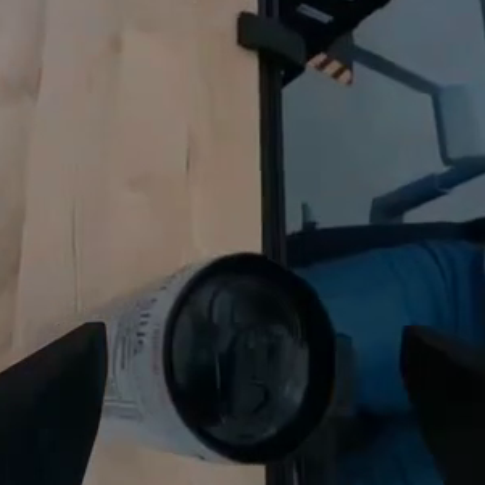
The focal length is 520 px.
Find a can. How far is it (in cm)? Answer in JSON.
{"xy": [218, 360], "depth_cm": 13.7}
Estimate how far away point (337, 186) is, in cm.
156.2
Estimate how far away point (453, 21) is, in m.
2.15
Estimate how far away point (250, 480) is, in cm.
30.8
